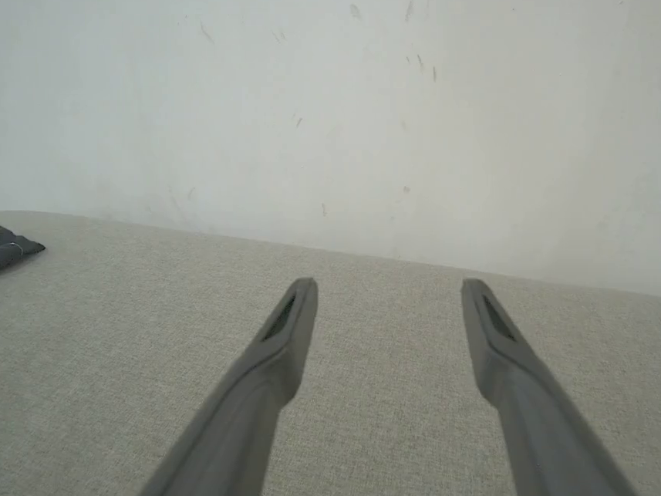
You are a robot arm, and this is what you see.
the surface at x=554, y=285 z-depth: 38.6 cm
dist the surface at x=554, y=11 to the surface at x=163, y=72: 50.1 cm
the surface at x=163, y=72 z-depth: 55.6 cm
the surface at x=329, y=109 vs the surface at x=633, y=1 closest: the surface at x=633, y=1
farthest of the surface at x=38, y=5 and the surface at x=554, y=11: the surface at x=38, y=5
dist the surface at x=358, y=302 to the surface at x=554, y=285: 22.1 cm
